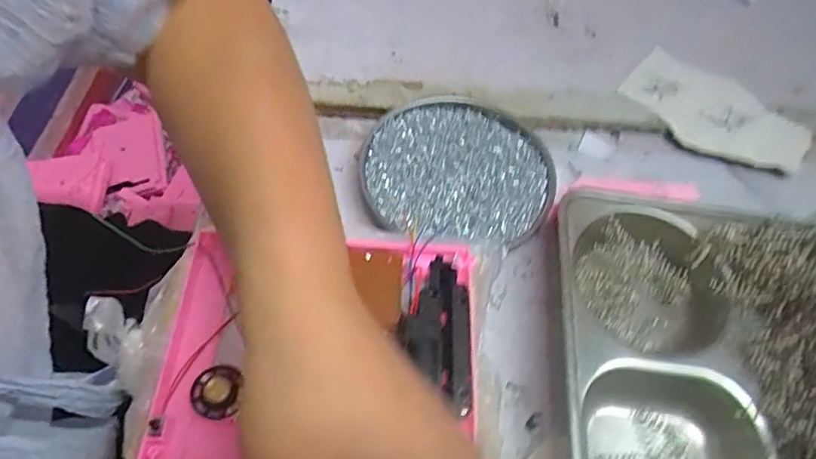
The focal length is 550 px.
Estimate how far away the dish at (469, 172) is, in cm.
38.9
